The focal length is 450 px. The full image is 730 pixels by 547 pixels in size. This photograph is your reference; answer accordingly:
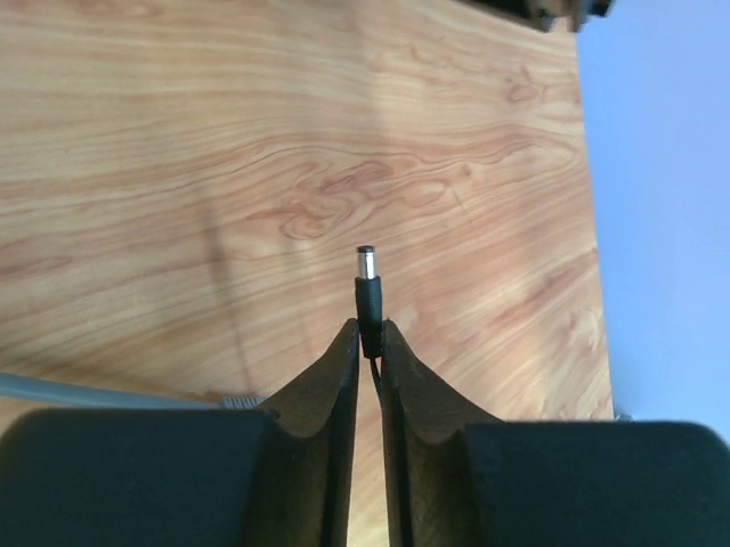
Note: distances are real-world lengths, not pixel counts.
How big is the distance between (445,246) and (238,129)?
150mm

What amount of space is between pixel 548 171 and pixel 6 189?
15.49 inches

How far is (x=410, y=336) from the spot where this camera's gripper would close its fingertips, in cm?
10.9

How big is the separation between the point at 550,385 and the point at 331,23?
343mm

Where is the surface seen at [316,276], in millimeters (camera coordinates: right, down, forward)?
(-26, 0, 205)

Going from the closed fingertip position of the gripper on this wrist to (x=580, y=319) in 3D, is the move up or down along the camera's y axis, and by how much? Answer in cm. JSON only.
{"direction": "down", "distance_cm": 2.4}

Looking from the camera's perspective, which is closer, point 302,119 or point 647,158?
point 302,119

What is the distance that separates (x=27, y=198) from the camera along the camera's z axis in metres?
0.13

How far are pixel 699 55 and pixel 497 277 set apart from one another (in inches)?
13.56

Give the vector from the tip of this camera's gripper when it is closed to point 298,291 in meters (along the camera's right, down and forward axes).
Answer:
(-0.032, -0.014, 0.048)

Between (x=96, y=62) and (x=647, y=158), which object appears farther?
(x=647, y=158)

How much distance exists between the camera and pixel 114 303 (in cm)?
14.3

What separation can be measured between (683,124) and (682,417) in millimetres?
355

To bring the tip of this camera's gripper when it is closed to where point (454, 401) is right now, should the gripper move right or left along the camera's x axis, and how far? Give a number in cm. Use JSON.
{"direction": "right", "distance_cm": 1.7}

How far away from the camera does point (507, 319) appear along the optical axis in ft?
1.12

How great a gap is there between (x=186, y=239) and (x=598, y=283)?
1.567ft

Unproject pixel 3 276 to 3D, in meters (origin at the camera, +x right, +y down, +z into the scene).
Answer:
(-0.102, 0.000, 0.122)

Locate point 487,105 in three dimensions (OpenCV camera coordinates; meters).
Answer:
(0.085, -0.126, 0.326)

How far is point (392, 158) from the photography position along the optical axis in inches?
9.68

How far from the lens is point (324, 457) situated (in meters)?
0.05

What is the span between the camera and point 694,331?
51.6 centimetres

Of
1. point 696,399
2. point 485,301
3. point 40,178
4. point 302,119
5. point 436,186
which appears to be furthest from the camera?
point 696,399

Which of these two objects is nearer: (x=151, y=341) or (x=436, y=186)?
(x=151, y=341)

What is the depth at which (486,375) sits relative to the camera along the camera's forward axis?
31.8 centimetres

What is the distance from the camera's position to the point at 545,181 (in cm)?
40.4

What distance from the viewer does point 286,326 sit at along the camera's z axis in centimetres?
19.2

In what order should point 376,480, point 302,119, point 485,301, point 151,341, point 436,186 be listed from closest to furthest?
point 151,341, point 302,119, point 376,480, point 436,186, point 485,301
